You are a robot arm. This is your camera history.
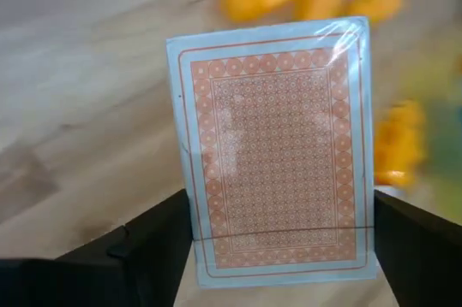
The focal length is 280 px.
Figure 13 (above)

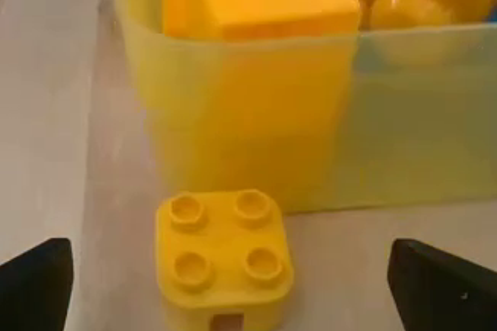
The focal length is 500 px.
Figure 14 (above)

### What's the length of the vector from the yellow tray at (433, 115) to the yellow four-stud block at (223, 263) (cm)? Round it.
6 centimeters

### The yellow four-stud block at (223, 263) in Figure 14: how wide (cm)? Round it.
3 centimeters

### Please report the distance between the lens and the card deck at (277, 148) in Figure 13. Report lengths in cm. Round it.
9 centimeters

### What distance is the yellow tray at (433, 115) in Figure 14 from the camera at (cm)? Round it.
12 centimeters

